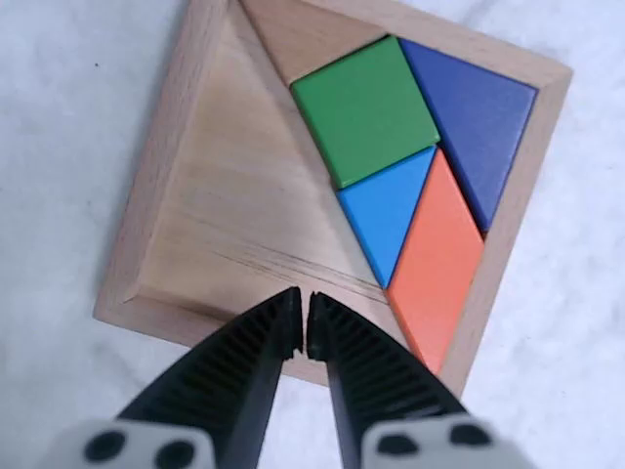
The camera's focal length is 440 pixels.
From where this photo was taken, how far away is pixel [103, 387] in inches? Pixel [103, 387] has a depth from the camera of 5.6 inches.
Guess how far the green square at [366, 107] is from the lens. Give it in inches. From where the picture was taken, the green square at [366, 107] is about 5.2 inches away.
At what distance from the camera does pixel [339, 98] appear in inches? The z-distance from the camera to pixel [339, 98] is 5.2 inches.
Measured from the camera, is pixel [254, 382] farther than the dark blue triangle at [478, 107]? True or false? False.
